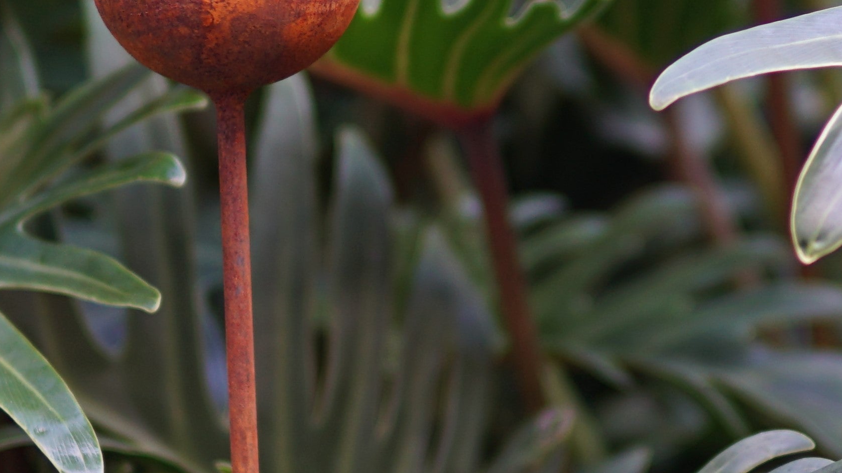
Query: Camera-to-rusty metal bowl on stake at (228,10) range in centimeters?
Result: 73
